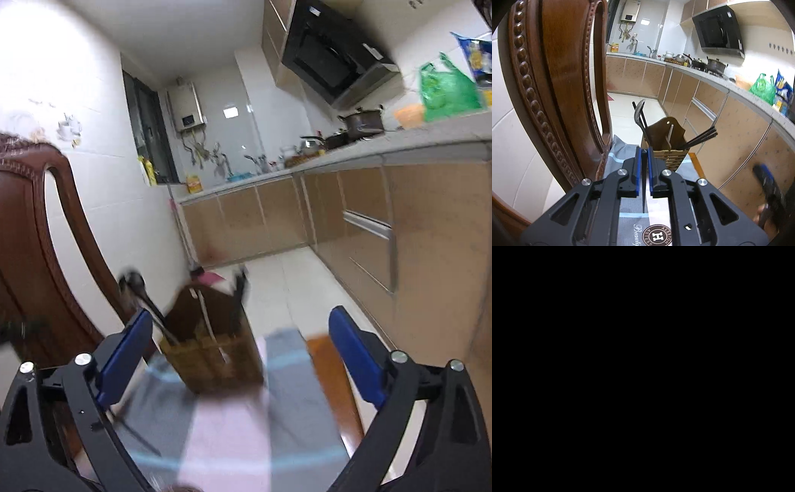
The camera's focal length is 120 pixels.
The z-distance from the camera to the cloth at (616, 149) is 43 centimetres.
Pixel (666, 96) is at a depth of 189 centimetres.
Pixel (663, 51) and the cloth at (616, 149) sit about 223 centimetres from each other.
